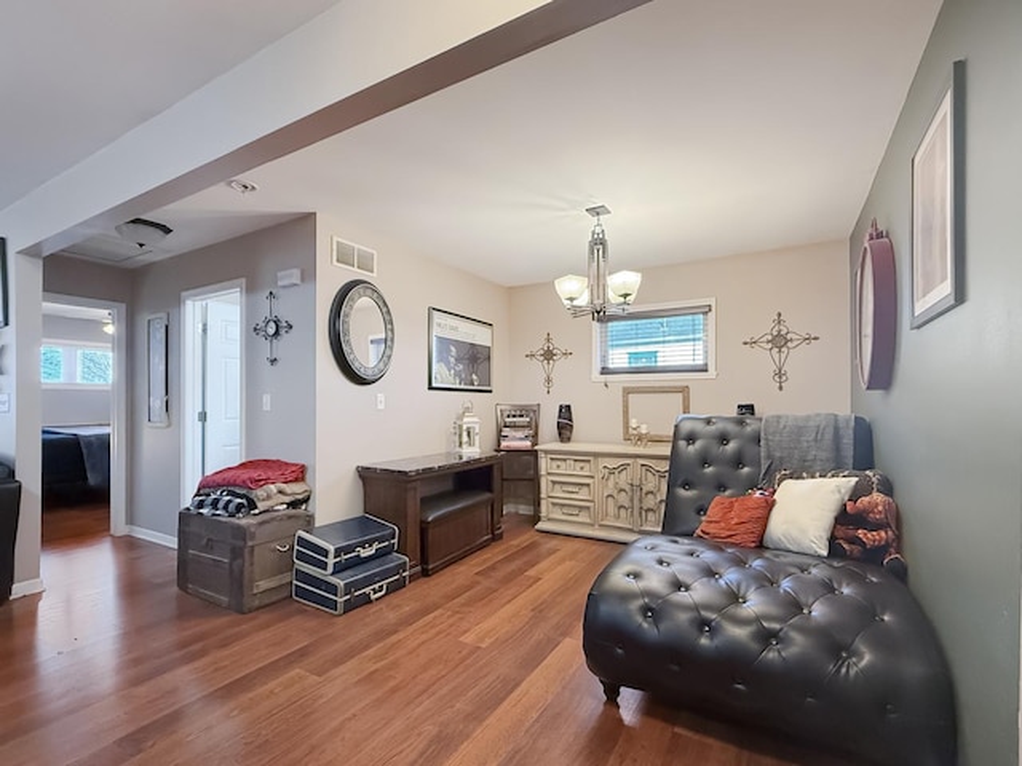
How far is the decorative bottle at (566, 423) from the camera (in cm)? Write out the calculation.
Edges: (564, 403), (564, 443)
Physical span ≈ 39.4 cm
Span in the image = 443 − 403 = 40 px
Focal length ≈ 490 px
Depth = focal length × physical span / span in the image = 490 × 39.4 / 40 = 482.6 cm
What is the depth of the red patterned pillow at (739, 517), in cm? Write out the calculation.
Edges: (695, 534), (773, 498)
Physical span ≈ 40.7 cm
Span in the image = √((773 − 695)² + (534 − 498)²) = 86 px
Depth = focal length × physical span / span in the image = 490 × 40.7 / 86 = 231.9 cm
